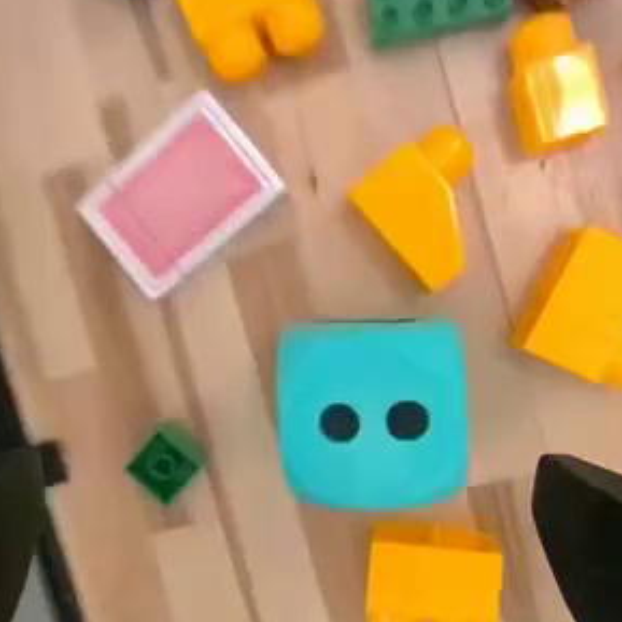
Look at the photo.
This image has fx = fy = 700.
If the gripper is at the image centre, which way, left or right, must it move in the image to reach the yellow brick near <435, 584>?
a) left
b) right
b
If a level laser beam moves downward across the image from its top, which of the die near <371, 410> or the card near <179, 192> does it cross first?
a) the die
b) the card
b
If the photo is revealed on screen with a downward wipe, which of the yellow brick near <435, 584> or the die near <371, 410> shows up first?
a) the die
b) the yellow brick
a
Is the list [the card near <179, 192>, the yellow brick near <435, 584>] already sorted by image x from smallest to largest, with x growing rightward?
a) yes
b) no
a
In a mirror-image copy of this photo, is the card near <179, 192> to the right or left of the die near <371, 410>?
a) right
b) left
a
